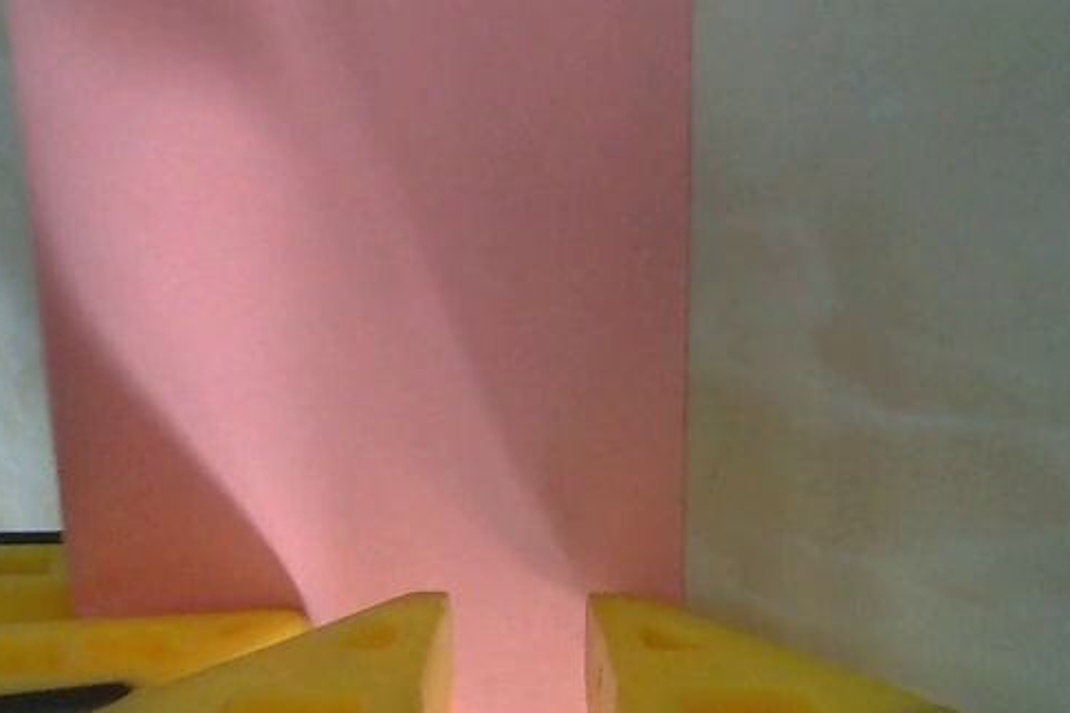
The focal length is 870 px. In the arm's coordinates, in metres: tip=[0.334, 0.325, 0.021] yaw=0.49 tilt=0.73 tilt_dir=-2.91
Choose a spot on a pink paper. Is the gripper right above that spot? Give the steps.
Pink paper: at (355, 80)
Going straight down, the gripper lands at: (568, 600)
Offset right in the picture ≈ -0.031 m
Offset up in the picture ≈ 0.057 m
Picture right, in the arm's axes = (cos(yaw), sin(yaw)) = (cos(0.49), sin(0.49)) = (0.882, 0.471)
Picture up, in the arm's axes = (-sin(yaw), cos(yaw)) = (-0.471, 0.882)
Move = offset right · picture right + offset up · picture up = -0.031 · (0.882, 0.471) + 0.057 · (-0.471, 0.882) = (-0.054, 0.036) m
Target = tip + move = (0.334, 0.325) + (-0.054, 0.036) = (0.280, 0.361) m
Length of the move = √((-0.054)² + 0.036²) = 0.065 m
Lined up (within 0.02 m)? 0.065 ≥ 0.02, so no
